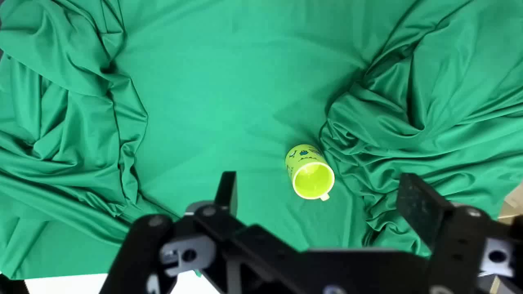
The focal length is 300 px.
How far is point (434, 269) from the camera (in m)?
0.08
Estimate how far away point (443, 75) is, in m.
0.55
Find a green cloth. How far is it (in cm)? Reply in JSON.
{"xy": [164, 92], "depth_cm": 59.3}
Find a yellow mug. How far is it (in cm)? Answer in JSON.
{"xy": [311, 174], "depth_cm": 66.1}
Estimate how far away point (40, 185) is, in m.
0.60
